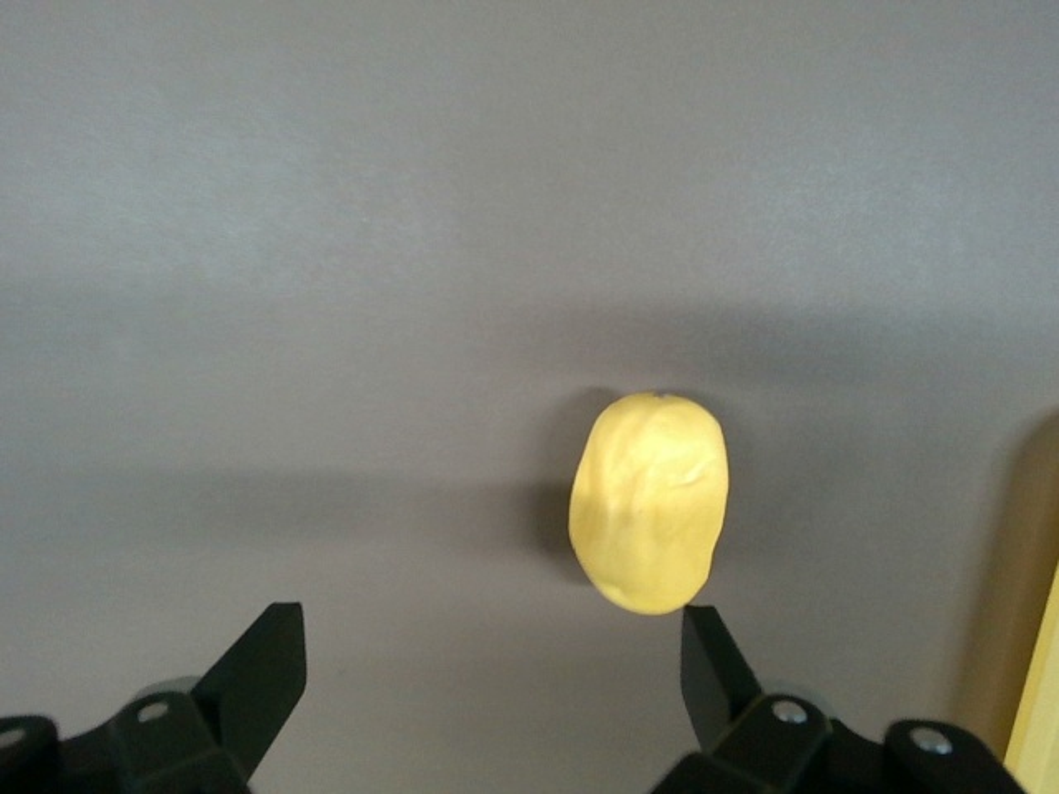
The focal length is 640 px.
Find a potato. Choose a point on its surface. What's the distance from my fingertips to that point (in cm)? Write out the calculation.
Where the fingertips would meet: at (494, 646), depth ≈ 16.4 cm
Potato: at (649, 497), depth ≈ 21.7 cm
Ahead = object depth − fingertip depth = 21.7 − 16.4 = 5.3 cm
Right of the fingertips ≈ 4.9 cm
Down from the fingertips ≈ -3.1 cm
Straight-line distance = √(ahead² + right² + down²) = √(5.3² + 4.9² + (-3.1)²) = 7.9 cm
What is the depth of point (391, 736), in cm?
29.0
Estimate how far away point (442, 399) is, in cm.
26.2
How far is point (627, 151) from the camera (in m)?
0.25
